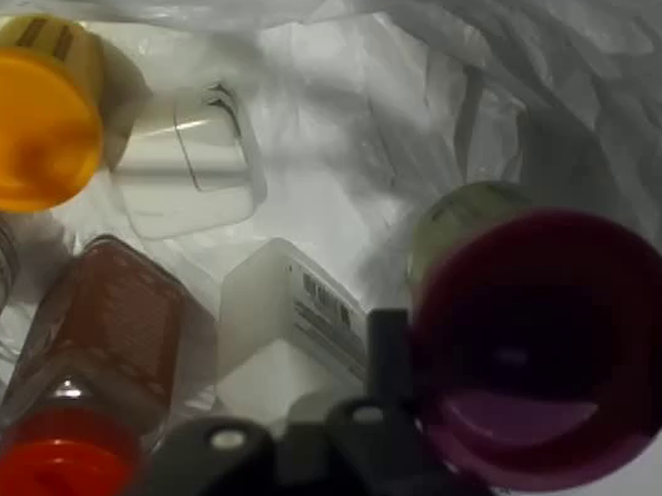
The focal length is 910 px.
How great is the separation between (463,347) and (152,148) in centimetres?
17.2

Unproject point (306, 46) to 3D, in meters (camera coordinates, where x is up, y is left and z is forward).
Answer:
(0.070, 0.008, 0.317)

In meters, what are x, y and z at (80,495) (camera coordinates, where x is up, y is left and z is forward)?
(-0.074, 0.074, 0.277)

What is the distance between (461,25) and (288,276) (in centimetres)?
12.1

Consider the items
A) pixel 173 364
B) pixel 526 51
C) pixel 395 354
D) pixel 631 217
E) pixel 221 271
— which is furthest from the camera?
pixel 221 271

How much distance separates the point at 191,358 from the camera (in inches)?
14.30

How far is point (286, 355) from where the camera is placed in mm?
303

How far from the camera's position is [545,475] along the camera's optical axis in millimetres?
162

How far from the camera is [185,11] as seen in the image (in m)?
0.257

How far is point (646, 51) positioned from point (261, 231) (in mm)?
155

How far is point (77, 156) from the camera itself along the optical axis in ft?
0.911

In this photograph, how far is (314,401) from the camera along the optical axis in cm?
30.3

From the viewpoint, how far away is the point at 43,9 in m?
0.258

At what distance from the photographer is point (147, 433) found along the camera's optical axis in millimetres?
292

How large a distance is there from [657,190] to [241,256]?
160mm

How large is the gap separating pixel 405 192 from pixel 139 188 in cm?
9.9

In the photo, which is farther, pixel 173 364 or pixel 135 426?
pixel 173 364

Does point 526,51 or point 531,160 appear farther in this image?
point 531,160

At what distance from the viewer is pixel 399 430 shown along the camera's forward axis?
0.121 metres

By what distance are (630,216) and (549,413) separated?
15.0cm

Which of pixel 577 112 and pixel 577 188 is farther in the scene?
pixel 577 188

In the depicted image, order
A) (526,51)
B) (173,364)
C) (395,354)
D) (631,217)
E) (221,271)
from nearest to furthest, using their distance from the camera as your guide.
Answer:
1. (395,354)
2. (526,51)
3. (631,217)
4. (173,364)
5. (221,271)

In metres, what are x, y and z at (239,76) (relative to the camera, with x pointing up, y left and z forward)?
(0.060, 0.031, 0.320)
